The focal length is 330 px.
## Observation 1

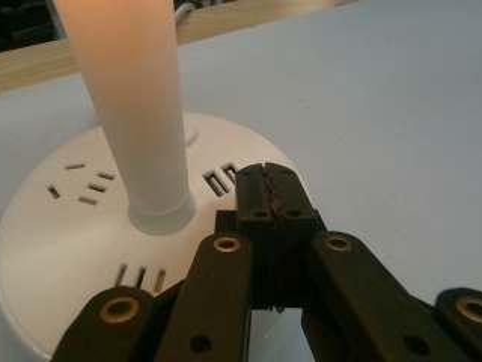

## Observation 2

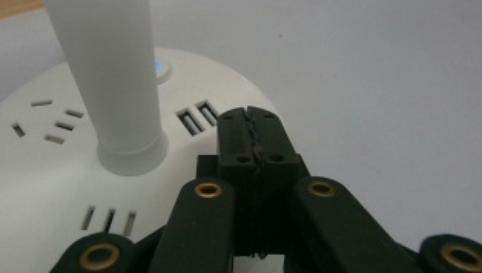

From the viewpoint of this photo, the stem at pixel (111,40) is 69 millimetres away.
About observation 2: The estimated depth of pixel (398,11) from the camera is 243 millimetres.
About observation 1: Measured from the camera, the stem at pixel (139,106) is 75 millimetres away.
